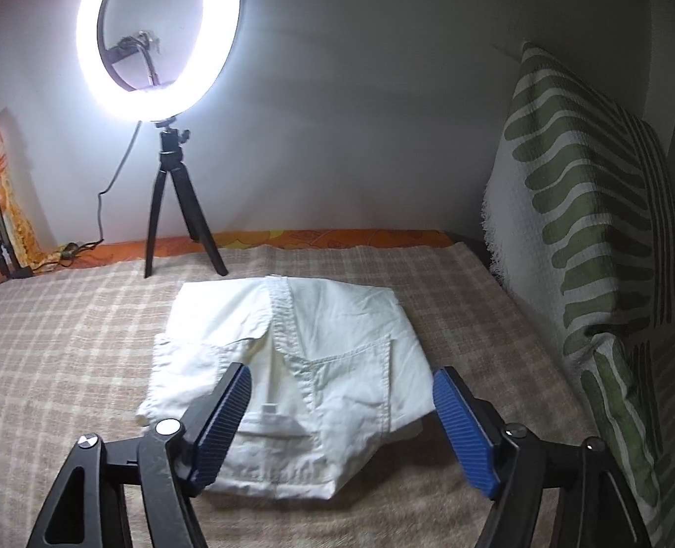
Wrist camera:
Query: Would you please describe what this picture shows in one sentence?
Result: Two black grippers with blue ridged pads reach toward a folded white garment on a plaid cloth, with a lit ring light on a tripod behind it and a green-and-white patterned fabric item on the right.
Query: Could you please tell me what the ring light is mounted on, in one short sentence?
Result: The ring light is mounted on a black tripod.
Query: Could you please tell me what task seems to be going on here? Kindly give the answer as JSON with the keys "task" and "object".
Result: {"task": "handling or folding a garment", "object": "white garment"}
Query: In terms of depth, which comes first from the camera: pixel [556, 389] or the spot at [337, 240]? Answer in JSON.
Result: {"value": "pixel [556, 389]"}
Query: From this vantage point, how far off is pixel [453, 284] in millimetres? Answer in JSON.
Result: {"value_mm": 397}
